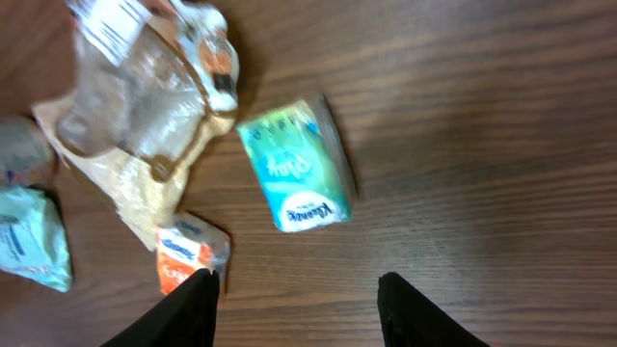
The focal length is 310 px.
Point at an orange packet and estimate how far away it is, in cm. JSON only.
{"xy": [191, 242], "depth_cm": 23.3}
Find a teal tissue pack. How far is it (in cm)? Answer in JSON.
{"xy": [290, 139], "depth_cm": 17.4}
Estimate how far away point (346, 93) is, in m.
0.184
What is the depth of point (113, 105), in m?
0.208
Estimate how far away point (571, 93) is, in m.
0.146
